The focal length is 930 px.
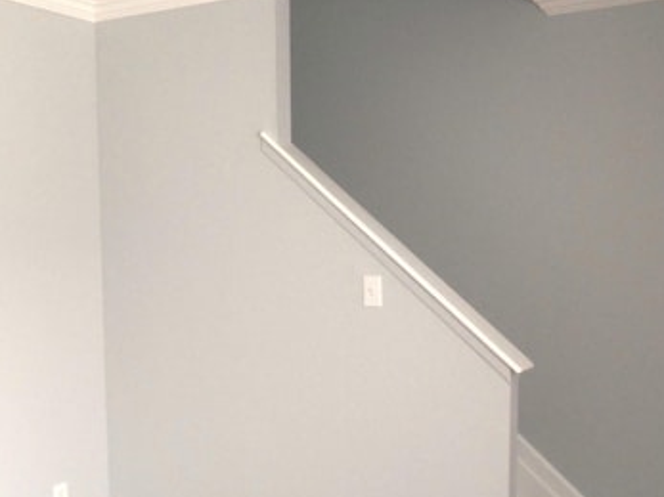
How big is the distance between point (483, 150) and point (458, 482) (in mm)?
1541

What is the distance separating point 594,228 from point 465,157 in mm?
623

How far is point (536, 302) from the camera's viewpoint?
399 centimetres

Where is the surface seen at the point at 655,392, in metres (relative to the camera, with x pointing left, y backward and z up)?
(-1.27, -3.78, -0.57)

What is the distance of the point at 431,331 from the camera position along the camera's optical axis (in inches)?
125

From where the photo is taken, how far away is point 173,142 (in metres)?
3.60

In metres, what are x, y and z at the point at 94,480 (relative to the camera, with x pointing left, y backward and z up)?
(0.97, -3.69, -0.95)

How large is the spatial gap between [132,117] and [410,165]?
129cm

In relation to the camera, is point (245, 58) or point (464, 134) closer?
point (245, 58)

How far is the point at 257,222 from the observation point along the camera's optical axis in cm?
345

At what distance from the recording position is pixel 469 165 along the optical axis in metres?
4.12

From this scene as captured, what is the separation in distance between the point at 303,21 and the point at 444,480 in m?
2.42

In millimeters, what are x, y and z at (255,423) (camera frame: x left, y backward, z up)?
(290, -3476, -663)

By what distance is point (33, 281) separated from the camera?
3.42m

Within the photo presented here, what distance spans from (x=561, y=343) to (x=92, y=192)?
203 cm

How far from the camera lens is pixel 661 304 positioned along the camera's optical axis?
3.77 metres

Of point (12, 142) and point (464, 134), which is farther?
point (464, 134)

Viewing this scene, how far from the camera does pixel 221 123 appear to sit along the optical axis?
3511 millimetres

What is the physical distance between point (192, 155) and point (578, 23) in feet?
5.39

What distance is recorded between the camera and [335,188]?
3.33 metres

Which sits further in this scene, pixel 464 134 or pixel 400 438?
pixel 464 134
